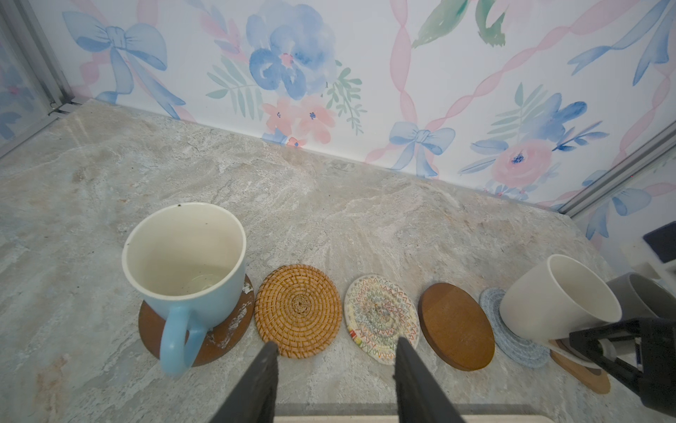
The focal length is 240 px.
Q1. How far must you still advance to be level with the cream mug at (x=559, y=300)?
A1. roughly 5.4 in

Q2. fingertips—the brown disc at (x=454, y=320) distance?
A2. roughly 11.8 in

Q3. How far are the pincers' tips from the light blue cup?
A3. roughly 7.8 in

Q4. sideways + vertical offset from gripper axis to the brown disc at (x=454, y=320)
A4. 6.7 in right and 7.0 in down

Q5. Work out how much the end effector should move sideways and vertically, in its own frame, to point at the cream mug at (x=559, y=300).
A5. 10.3 in right and 4.4 in down

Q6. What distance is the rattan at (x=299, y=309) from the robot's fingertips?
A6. roughly 8.0 in

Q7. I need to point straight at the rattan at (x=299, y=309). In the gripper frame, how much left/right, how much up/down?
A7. 1.5 in left and 5.3 in down

